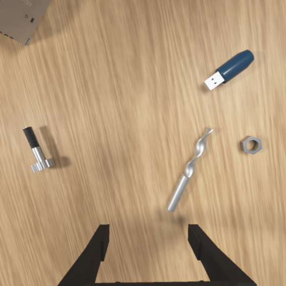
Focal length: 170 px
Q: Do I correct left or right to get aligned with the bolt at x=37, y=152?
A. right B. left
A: B. left
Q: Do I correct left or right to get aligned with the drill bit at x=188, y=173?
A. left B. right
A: B. right
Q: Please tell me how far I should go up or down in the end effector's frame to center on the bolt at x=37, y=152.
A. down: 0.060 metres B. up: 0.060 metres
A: B. up: 0.060 metres
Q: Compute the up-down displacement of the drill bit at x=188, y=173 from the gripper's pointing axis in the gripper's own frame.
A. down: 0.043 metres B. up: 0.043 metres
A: B. up: 0.043 metres
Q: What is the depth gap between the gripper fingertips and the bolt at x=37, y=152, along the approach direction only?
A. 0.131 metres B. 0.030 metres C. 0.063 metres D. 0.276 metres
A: B. 0.030 metres
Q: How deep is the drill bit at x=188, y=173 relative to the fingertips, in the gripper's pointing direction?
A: 0.011 metres
